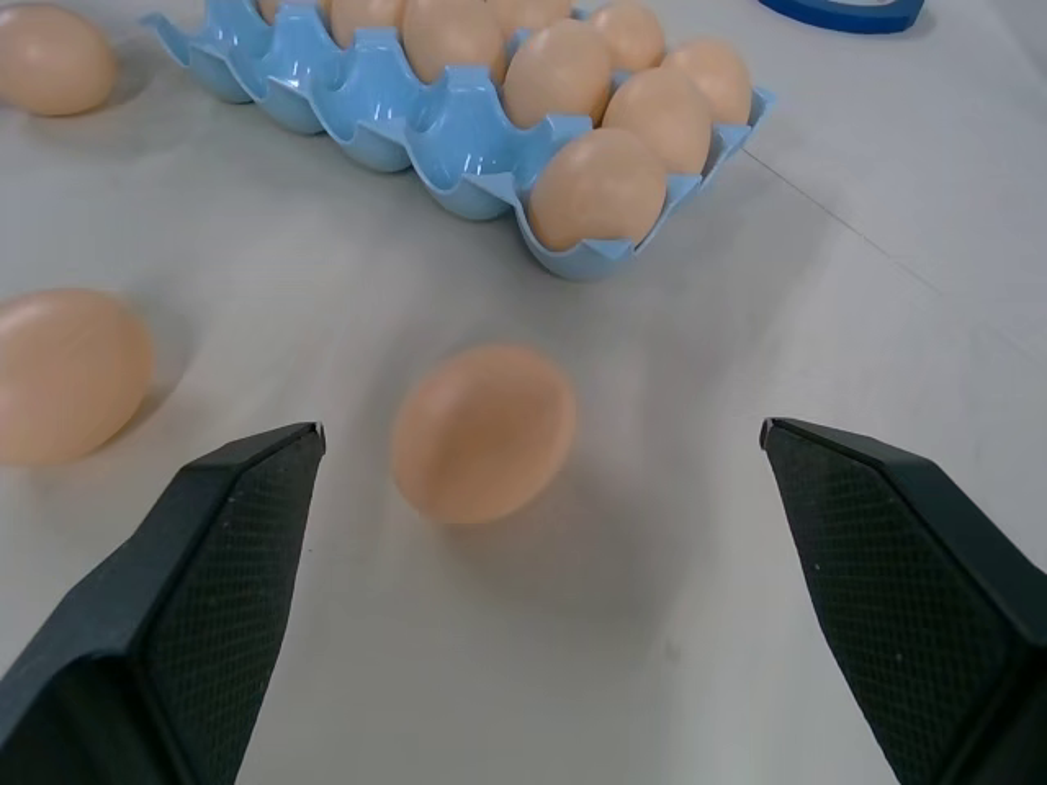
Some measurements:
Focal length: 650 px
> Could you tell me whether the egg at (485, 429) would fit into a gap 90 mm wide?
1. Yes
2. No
1. Yes
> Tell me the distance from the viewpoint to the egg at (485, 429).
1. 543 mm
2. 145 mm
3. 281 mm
2. 145 mm
